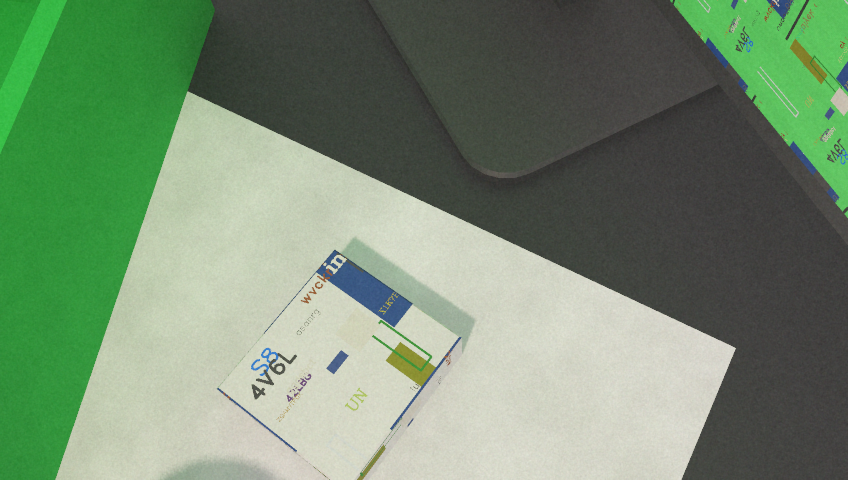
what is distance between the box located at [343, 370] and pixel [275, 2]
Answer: roughly 23.9 centimeters
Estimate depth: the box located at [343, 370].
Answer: roughly 35.6 centimeters
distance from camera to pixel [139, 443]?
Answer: roughly 37.6 centimeters
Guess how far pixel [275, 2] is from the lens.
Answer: roughly 48.1 centimeters
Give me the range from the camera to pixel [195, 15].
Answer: roughly 45.5 centimeters
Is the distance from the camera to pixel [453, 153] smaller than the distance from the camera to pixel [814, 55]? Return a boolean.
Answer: false
